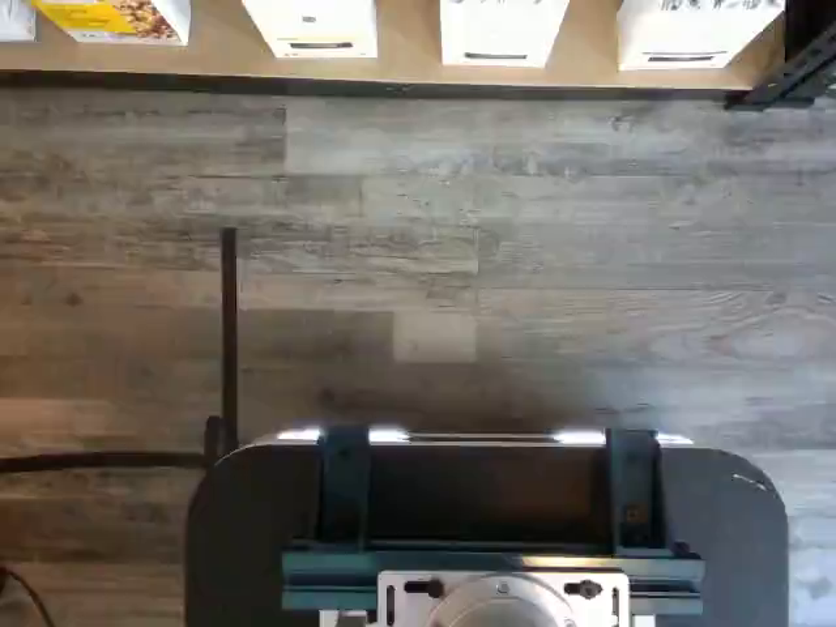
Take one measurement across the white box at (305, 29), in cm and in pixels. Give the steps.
Physical size ≈ 12.4 cm
Opposite edges: (259, 29), (375, 29)
Apparent size = 375 − 259 = 116 px
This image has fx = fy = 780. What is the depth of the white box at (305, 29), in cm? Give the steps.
Distance from the camera = focal length × physical size / apparent size = 780 × 12.4 / 116 = 83.4 cm
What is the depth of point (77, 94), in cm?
101.1
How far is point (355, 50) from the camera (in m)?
0.91
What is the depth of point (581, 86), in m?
0.94
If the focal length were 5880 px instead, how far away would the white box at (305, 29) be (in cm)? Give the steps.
Distance from the camera = focal length × physical size / apparent size = 5880 × 12.4 / 116 = 628.6 cm
